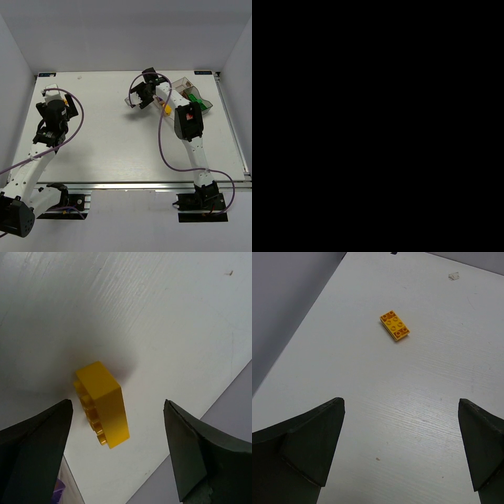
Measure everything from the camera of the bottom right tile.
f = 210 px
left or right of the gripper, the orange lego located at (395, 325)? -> left
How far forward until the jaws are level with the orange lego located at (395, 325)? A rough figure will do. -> 27 cm
